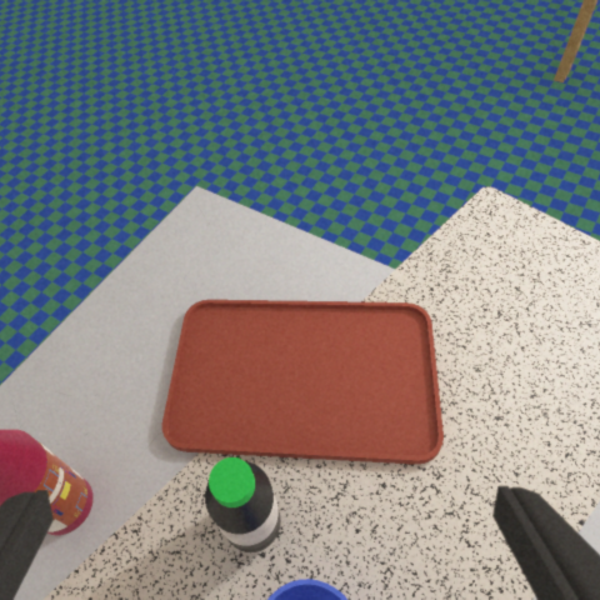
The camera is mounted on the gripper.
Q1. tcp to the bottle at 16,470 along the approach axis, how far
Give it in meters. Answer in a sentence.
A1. Along the gripper's pointing direction, the bottle at 16,470 lies ahead of the fingertips by 0.24 m.

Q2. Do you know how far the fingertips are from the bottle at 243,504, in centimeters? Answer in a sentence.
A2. From the end effector fingertips to the bottle at 243,504 it is 30 cm.

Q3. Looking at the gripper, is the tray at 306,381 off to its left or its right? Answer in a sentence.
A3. Compared with the jaws, the tray at 306,381 is off to the right.

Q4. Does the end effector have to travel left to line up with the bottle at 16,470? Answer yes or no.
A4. Yes

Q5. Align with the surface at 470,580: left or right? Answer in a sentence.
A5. In the photo, the surface at 470,580 is found to the right of the gripper.

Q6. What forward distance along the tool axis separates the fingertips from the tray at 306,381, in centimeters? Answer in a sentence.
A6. The forward distance from the fingertips along the gripper's axis to the tray at 306,381 is 40 cm.

